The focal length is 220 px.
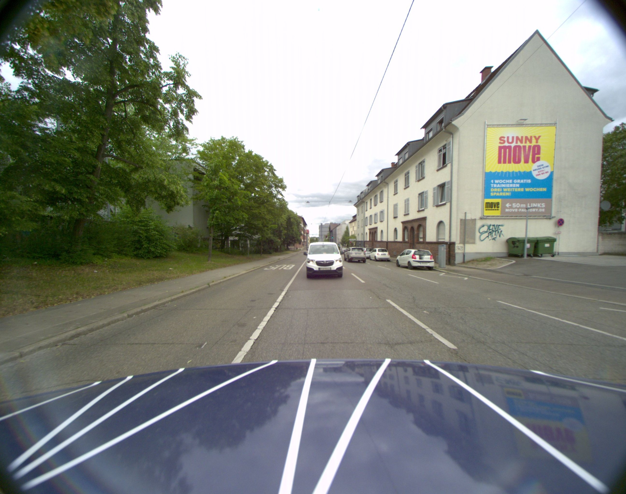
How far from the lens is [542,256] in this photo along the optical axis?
50.7 feet

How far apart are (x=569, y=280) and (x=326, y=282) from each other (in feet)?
36.1

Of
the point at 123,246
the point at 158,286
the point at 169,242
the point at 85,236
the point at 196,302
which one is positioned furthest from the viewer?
the point at 169,242

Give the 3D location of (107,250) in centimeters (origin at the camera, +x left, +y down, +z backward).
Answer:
(944, 5, -1001)

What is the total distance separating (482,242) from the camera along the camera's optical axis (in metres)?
16.3

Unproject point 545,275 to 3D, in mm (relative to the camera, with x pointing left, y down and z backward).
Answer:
(-11975, 1333, -11400)

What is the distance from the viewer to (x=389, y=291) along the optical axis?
829 centimetres

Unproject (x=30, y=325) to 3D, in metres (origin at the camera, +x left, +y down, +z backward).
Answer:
(5.74, 1.54, -4.45)

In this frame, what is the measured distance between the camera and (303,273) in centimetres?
1373

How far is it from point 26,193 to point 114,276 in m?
3.70

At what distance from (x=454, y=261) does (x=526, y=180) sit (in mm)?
7640

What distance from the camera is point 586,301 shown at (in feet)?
23.4

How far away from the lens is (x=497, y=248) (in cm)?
1636

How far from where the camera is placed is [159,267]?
39.3 feet

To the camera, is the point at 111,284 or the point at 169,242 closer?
the point at 111,284

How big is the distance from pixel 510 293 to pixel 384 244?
84.1 ft

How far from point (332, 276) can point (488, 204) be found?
524 inches

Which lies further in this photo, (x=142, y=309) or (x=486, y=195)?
(x=486, y=195)

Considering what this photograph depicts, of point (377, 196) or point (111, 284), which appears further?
point (377, 196)

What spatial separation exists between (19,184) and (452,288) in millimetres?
15262

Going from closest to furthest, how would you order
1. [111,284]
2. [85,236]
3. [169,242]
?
[111,284] → [85,236] → [169,242]

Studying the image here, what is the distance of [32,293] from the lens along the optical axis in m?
6.04

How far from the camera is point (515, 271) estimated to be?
42.2ft
